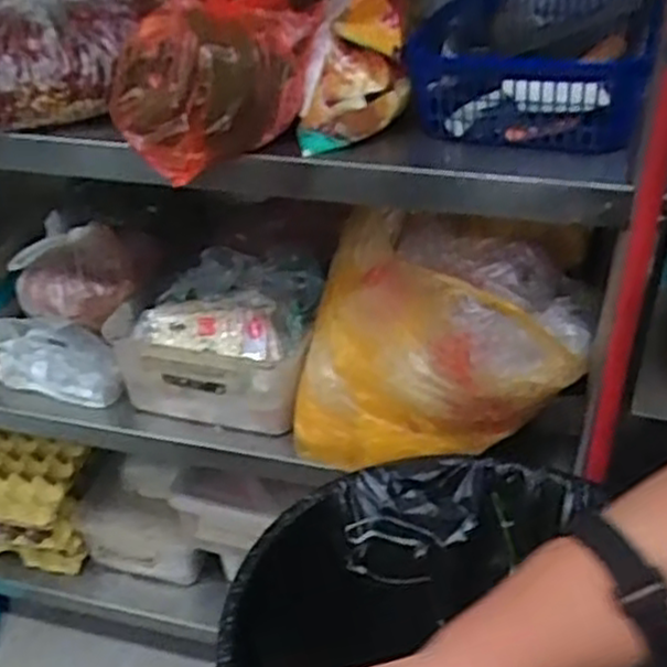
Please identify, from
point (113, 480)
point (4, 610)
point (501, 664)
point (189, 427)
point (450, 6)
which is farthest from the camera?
point (4, 610)

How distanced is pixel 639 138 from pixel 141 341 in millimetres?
711

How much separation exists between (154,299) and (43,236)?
0.26m

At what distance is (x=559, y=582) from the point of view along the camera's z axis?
41.1 cm

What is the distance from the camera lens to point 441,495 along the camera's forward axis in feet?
3.11

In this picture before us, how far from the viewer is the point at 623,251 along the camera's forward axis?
2.825ft

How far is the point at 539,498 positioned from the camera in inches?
36.98

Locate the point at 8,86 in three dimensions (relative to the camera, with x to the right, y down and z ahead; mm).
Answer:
(-379, -288, 967)

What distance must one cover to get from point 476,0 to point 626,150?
1.151 ft

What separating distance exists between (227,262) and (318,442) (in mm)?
303

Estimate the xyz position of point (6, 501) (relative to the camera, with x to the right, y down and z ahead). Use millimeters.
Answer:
(-586, 300, 1467)

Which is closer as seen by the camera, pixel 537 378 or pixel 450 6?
pixel 537 378

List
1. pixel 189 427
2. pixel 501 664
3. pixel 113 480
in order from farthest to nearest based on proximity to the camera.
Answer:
pixel 113 480 > pixel 189 427 > pixel 501 664

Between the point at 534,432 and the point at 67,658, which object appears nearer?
the point at 534,432

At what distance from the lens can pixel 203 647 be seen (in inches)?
61.88

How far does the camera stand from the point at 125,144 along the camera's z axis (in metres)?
0.94

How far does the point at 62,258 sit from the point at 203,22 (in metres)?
0.54

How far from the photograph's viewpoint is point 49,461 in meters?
1.50

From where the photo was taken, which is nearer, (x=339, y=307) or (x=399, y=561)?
(x=399, y=561)

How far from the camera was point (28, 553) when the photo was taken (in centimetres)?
157.5

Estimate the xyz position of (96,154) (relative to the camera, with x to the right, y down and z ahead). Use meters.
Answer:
(-0.282, -0.212, 0.989)

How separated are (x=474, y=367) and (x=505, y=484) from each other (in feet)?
0.47

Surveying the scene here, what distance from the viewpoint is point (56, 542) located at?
1511mm
